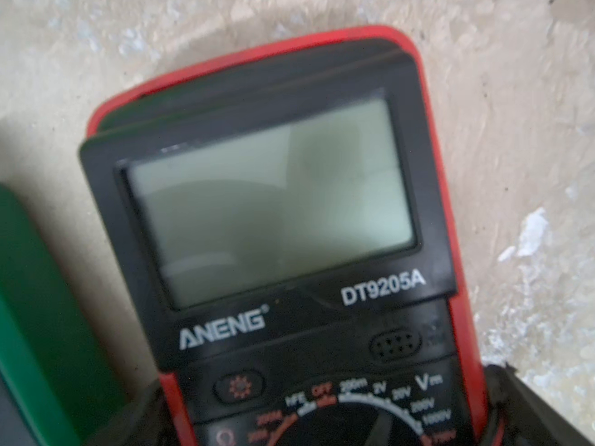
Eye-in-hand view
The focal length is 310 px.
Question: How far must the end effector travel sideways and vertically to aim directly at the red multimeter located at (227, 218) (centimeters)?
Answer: left 2.6 / up 5.5

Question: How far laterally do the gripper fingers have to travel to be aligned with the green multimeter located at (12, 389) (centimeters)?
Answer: left 8.6

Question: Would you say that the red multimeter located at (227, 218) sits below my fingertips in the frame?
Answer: no

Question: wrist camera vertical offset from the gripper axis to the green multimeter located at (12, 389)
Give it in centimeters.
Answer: up 1.3

